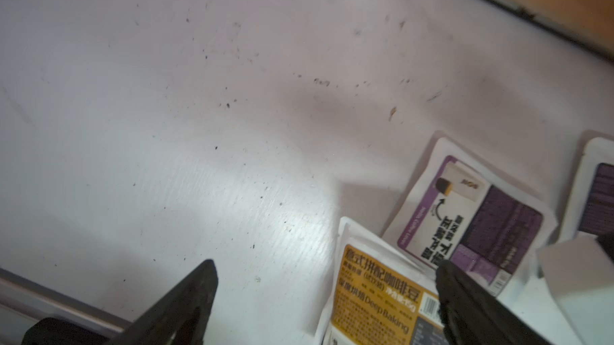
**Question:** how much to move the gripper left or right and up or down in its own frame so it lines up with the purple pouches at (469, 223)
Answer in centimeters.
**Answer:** Move 11.5 centimeters right and 4.4 centimeters down.

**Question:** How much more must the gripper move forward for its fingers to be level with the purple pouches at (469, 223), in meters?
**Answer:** 0.071 meters forward.

